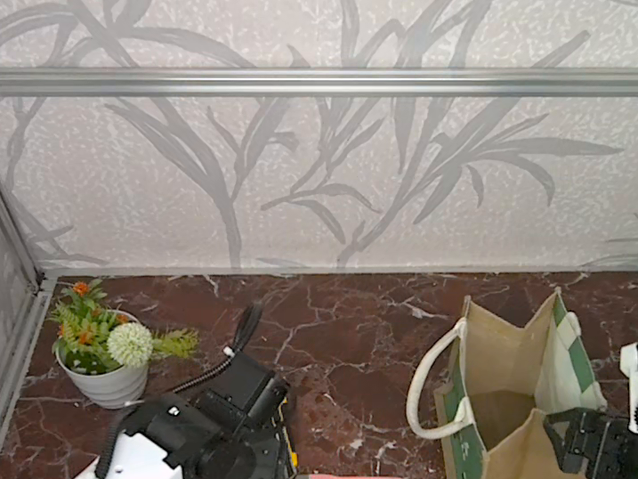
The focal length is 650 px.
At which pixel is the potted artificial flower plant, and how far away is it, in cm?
(104, 353), 93.4 cm
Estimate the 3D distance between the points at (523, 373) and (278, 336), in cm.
42.7
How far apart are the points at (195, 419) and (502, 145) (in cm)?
75.5
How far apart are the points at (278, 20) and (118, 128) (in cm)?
31.0
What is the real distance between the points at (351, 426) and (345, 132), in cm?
47.0
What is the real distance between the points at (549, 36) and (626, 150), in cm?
26.1
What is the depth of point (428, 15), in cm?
91.5
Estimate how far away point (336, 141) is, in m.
1.07
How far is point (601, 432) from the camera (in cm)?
62.3
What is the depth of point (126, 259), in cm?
125.3
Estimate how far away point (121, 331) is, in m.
0.94
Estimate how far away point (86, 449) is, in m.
1.00
